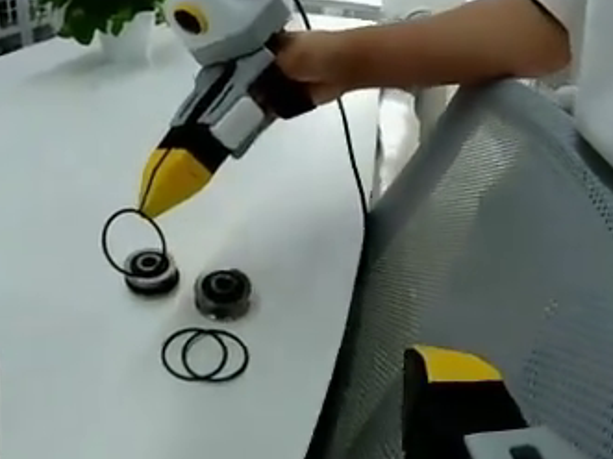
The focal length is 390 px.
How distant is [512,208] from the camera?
24.8 cm

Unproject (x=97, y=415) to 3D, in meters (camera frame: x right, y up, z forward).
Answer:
(-0.120, -0.120, 0.198)

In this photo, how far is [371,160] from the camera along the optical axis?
512mm

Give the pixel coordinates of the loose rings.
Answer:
(206, 356)

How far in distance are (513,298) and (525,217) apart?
0.184 ft

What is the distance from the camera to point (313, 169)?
475 millimetres

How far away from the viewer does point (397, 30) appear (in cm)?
29.5

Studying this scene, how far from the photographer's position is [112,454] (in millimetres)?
181

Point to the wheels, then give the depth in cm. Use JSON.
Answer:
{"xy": [150, 274], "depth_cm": 27.8}

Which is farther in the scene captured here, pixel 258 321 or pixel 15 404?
pixel 258 321

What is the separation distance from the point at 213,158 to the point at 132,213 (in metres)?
0.171

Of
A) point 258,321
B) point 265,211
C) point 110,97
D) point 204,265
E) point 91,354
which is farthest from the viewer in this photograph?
point 110,97

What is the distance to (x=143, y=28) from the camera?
0.780 m

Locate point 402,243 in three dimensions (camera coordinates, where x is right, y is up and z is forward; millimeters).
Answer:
(90, -14, 358)

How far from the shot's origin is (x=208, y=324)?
27.3 centimetres

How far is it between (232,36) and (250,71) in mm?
27

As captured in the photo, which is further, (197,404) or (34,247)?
(34,247)

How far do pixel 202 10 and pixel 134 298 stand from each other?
0.218 metres

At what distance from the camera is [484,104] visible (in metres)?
0.311
